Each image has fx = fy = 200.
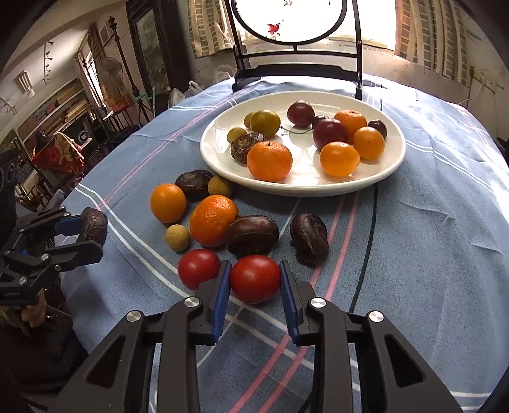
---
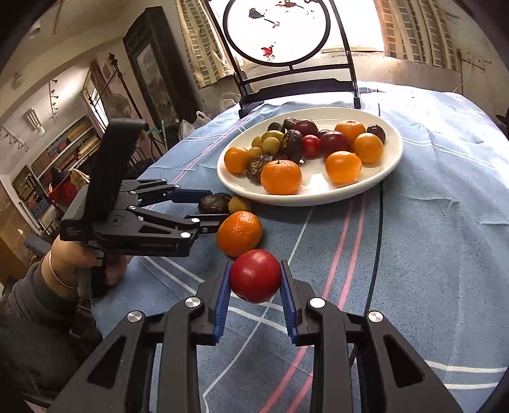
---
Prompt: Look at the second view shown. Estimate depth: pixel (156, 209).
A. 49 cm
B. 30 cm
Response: B

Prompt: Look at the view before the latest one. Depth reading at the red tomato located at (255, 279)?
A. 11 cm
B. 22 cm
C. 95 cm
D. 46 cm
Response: A

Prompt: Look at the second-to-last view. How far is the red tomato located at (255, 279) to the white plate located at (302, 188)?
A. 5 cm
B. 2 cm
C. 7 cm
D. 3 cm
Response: C

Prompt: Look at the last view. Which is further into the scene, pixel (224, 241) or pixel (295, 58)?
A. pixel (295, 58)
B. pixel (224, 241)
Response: A

